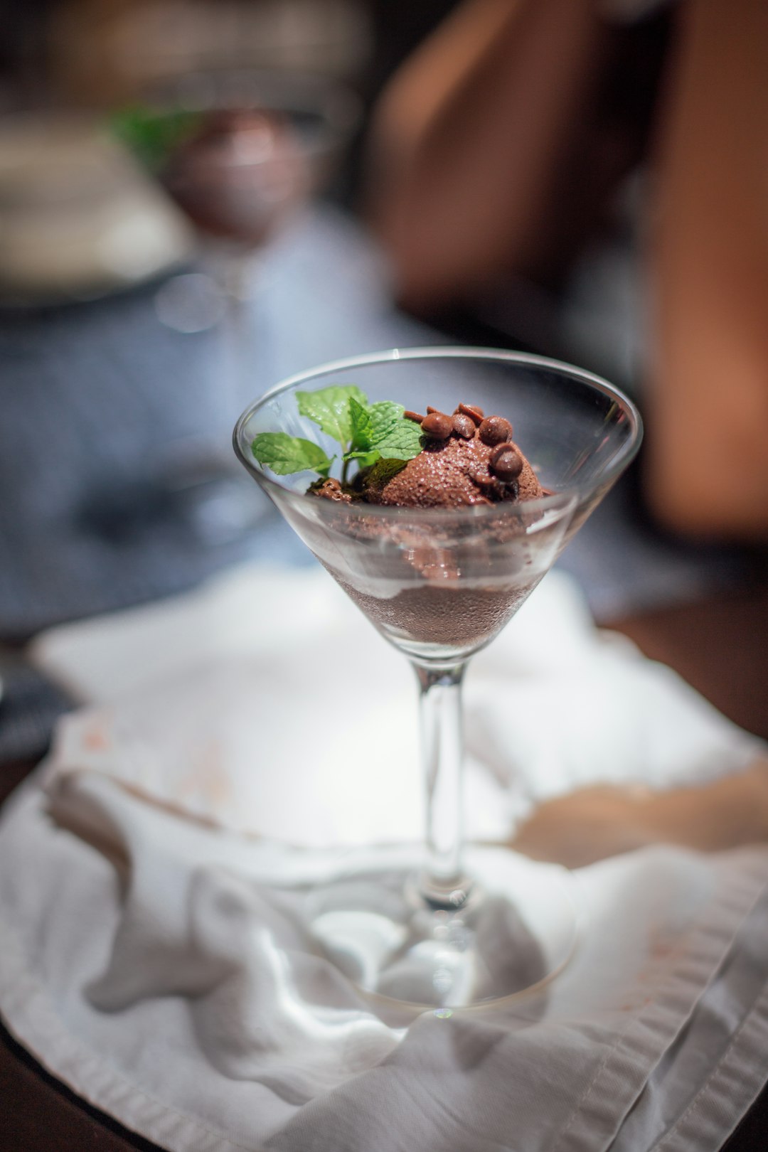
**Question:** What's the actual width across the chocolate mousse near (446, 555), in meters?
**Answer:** It measures about 0.06 meters.

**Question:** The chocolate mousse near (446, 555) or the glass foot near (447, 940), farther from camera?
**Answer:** Looks like the glass foot.

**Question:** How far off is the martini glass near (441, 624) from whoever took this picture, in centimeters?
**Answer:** I'd estimate 40 centimeters.

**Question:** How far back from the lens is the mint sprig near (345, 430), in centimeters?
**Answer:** Approximately 42 centimeters.

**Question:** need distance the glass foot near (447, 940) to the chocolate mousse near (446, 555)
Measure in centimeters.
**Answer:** Close to 13 centimeters.

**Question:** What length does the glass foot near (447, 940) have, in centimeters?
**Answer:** Somewhere around 7 centimeters.

